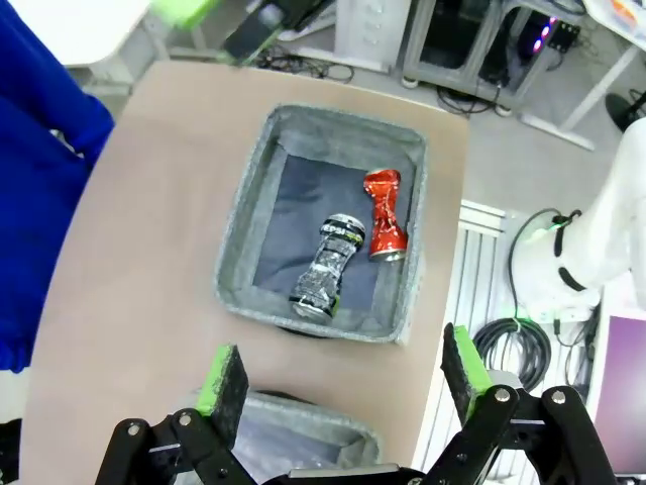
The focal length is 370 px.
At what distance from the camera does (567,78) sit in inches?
57.33

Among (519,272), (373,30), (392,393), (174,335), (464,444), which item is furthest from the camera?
(373,30)

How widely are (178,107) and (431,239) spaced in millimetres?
474

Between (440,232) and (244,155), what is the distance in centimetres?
31.0

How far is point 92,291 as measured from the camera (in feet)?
1.650

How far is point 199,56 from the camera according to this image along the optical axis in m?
1.641

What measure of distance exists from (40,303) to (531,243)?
849 millimetres

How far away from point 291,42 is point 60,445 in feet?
6.054

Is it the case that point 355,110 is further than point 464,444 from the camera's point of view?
Yes

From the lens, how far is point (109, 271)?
509 mm

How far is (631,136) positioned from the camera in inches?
12.43

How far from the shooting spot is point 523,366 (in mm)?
542

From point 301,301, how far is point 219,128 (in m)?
0.313

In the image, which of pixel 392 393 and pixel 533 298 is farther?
pixel 533 298

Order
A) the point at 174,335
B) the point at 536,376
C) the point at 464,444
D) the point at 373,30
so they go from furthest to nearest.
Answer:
the point at 373,30
the point at 536,376
the point at 174,335
the point at 464,444

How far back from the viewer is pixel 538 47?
1.132m

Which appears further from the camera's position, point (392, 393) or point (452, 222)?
point (452, 222)

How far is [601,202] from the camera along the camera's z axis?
389 mm

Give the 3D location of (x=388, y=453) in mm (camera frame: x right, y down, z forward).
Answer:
(81, 263, 415)

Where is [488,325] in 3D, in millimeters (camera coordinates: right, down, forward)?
(278, 133, 574)

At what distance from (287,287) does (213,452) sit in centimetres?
39.4

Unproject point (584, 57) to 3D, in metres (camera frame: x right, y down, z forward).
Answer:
(1.473, -1.081, 1.491)

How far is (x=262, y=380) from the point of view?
0.452 metres
